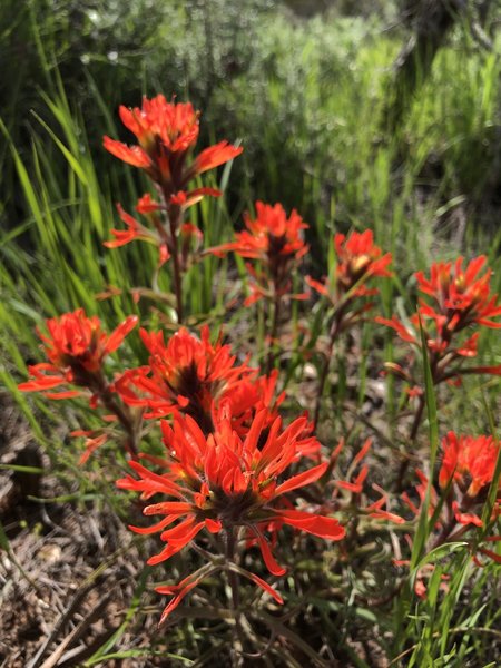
The segment joining the clump of red flowers at (228, 488) and point (165, 351) has a length of 5.2cm.
The segment joining point (168, 235) and point (135, 414) has a length of 7.1cm.
The camera sees the clump of red flowers at (228, 488) at a depth of 25.0cm.
Of point (165, 351) and point (53, 547), the one sitting further away is point (53, 547).
In camera coordinates, point (168, 235) has a depth of 35.0cm.
Seen from the camera, point (135, 414) lies at a depth of 32.2cm.
